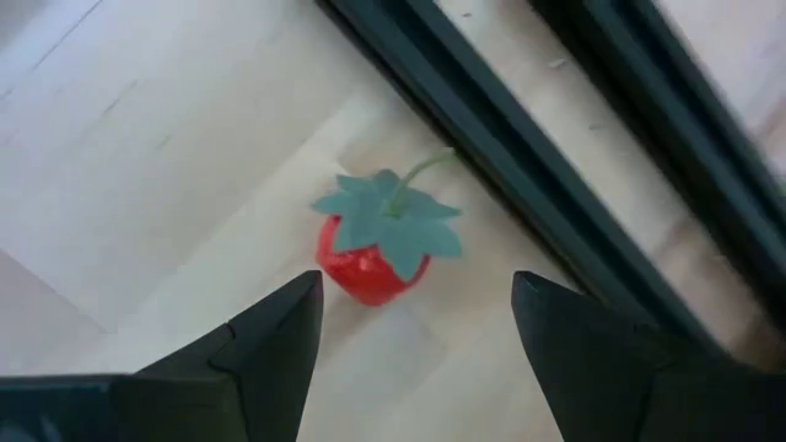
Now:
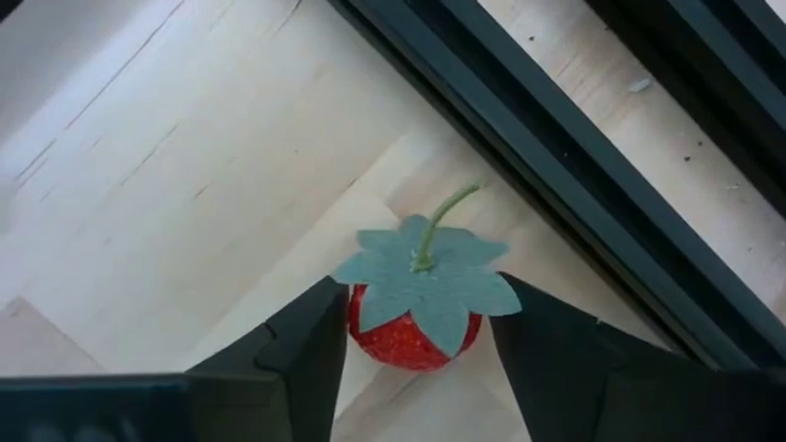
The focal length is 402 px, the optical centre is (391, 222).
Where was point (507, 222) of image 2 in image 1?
[443, 178]
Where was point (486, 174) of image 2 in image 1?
[425, 135]
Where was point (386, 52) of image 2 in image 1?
[337, 21]
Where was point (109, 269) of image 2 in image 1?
[77, 215]
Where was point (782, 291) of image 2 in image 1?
[660, 238]
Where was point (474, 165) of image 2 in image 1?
[416, 127]
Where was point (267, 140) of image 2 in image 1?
[227, 98]
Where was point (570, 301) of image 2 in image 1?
[494, 246]
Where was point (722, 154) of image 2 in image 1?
[621, 124]
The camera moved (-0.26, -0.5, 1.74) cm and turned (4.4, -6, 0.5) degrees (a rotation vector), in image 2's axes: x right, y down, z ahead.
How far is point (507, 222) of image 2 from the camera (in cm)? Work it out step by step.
In image 1: (443, 178)
Lens distortion: small
Corrected for the turn = (443, 178) rotated by (-4.4, 6, -0.5) degrees = (486, 208)
Shift in x = 486 − 507 = -21 px
Pixels from centre = 486 − 391 = 95 px
Depth = (focal length × move right − pixels from centre × move ahead) ÷ shift = (402 × (-0.26) − 95 × 1.74) ÷ (-21) = (-104.52 − 165.3) ÷ (-21) = -269.82 ÷ (-21) = 12.8 cm
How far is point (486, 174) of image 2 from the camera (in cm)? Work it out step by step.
In image 1: (425, 135)
Lens distortion: small
Corrected for the turn = (425, 135) rotated by (-4.4, 6, -0.5) degrees = (467, 165)
Shift in x = 467 − 486 = -19 px
Pixels from centre = 467 − 391 = 76 px
Depth = (focal length × move right − pixels from centre × move ahead) ÷ shift = (402 × (-0.26) − 76 × 1.74) ÷ (-19) = (-104.52 − 132.24) ÷ (-19) = -236.76 ÷ (-19) = 12.5 cm
